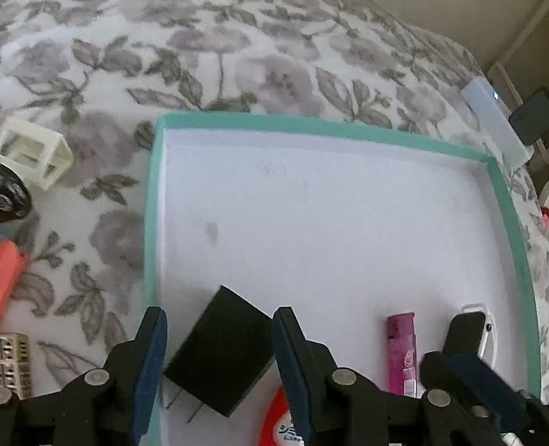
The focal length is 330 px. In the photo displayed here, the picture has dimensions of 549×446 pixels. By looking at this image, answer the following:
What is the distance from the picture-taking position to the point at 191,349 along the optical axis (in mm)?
135

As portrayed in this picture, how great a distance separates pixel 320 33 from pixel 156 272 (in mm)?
286

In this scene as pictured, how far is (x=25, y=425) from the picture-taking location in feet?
0.163

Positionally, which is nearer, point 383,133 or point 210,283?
point 210,283

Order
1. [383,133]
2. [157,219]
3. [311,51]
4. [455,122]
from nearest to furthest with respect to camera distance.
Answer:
[157,219] → [383,133] → [311,51] → [455,122]

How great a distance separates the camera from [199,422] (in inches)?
5.72

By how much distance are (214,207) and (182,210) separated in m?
0.019

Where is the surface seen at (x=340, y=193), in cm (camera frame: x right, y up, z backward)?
(4.5, 2.0, -22.0)

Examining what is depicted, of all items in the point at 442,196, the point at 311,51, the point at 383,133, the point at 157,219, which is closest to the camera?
the point at 157,219

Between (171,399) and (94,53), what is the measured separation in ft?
0.880

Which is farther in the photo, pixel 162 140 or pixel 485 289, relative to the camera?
pixel 485 289

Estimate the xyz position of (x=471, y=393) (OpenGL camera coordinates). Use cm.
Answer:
(8.5, -6.8, -10.5)

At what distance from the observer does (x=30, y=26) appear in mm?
221

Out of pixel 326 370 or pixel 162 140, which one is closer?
pixel 326 370

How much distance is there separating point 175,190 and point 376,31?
32.0 centimetres

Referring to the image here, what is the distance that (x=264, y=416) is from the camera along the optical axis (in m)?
0.155

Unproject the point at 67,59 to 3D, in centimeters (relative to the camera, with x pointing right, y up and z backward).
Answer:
(-16.9, 14.4, -21.2)

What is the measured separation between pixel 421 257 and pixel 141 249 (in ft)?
0.619

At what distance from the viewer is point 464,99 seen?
0.336m

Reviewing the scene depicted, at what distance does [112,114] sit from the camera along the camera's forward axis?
0.627ft

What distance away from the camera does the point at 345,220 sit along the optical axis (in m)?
0.213

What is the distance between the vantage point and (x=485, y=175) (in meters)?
0.267

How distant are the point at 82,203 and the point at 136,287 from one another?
64 millimetres
